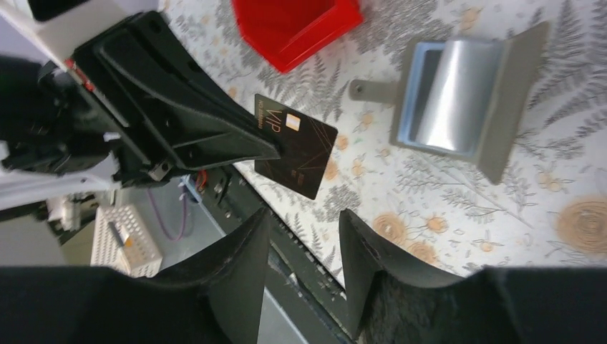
Comparing the grey card holder located at <458, 94> and the red bin located at <289, 28>, the object at the smaller distance from the gripper's fingertips is the grey card holder.
the on-screen vertical direction for getting the black card located at <304, 136> to the red bin located at <289, 28> is up
To place the grey card holder located at <458, 94> at the black card located at <304, 136>, the robot would have to move it horizontally to the left in the image.
